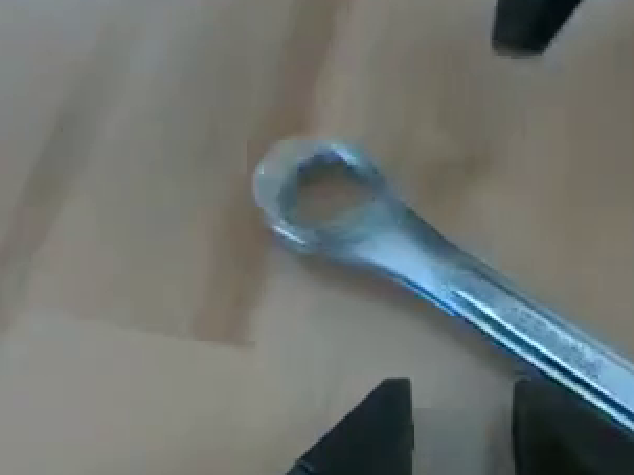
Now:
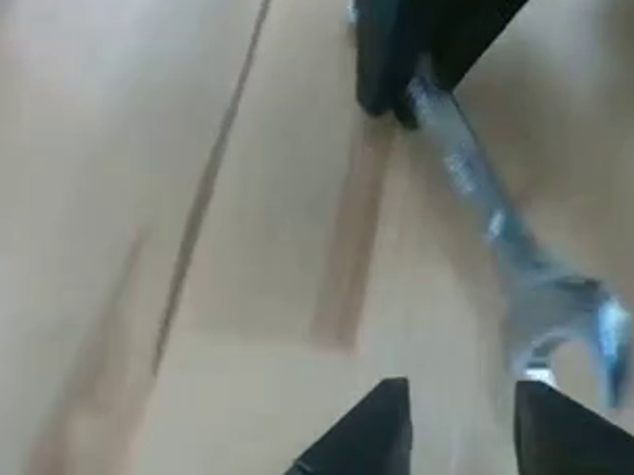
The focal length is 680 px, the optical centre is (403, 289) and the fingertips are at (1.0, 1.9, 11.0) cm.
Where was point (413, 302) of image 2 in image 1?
[326, 300]
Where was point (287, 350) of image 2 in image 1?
[159, 343]
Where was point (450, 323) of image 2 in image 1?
[374, 322]
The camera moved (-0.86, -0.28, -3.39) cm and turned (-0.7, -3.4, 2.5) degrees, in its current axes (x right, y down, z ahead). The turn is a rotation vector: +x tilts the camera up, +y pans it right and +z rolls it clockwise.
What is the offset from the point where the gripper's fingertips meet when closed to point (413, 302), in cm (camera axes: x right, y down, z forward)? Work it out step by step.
Same point in image 1: (326, 300)
Lens distortion: small
With the camera's turn undone = (326, 300) rotated by (0.7, 3.4, -2.5) degrees = (367, 294)
Disparity in x = 367 - 413 = -46 px
Pixels from centre = 367 - 403 = -36 px
Depth = (focal length * move right - pixels from centre * move ahead) / disparity = (680 * (-0.86) - (-36) * (-3.39)) / (-46) = (-584.8 - 122.04) / (-46) = -706.84 / (-46) = 15.4 cm
Right of the camera = (x - centre x) * depth / focal length = (413 - 403) * 15.4 / 680 = 0.2 cm
Down from the camera = (y - centre y) * depth / focal length = (302 - 289) * 15.4 / 680 = 0.3 cm
From the fingertips = (right, down, depth) - fingertips = (0.2, 0.3, 15.4) - (1.0, 1.9, 11.0) = (-0.8, -1.6, 4.4) cm
Between the fingers? no
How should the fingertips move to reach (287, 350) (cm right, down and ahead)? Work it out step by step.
Same point in image 1: (159, 343)
Lens distortion: small
With the camera's turn undone = (159, 343) rotated by (0.7, 3.4, -2.5) degrees = (206, 343)
Disparity in x = 206 - 287 = -81 px
Pixels from centre = 206 - 403 = -197 px
Depth = (focal length * move right - pixels from centre * move ahead) / disparity = (680 * (-0.86) - (-197) * (-3.39)) / (-81) = (-584.8 - 667.83) / (-81) = -1252.63 / (-81) = 15.5 cm
Right of the camera = (x - centre x) * depth / focal length = (287 - 403) * 15.5 / 680 = -2.6 cm
Down from the camera = (y - centre y) * depth / focal length = (350 - 289) * 15.5 / 680 = 1.4 cm
From the fingertips = (right, down, depth) - fingertips = (-2.6, 1.4, 15.5) - (1.0, 1.9, 11.0) = (-3.6, -0.5, 4.5) cm
Between the fingers? no
